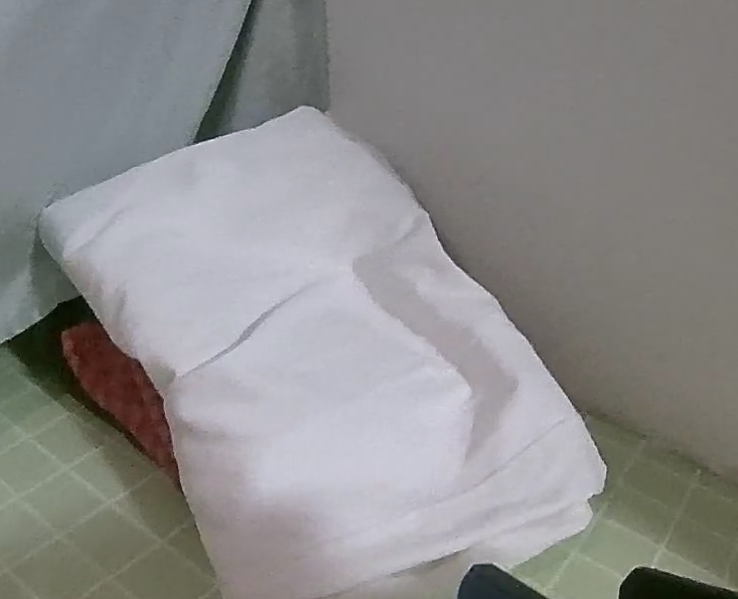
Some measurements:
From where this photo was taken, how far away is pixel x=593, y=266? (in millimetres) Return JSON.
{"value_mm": 487}
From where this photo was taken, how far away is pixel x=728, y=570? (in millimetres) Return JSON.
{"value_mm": 401}
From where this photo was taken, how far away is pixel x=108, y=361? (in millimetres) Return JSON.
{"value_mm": 447}
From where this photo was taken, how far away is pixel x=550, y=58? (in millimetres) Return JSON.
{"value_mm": 442}
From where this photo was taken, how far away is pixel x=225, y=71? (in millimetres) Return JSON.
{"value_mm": 563}
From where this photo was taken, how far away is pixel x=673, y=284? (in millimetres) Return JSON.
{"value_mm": 454}
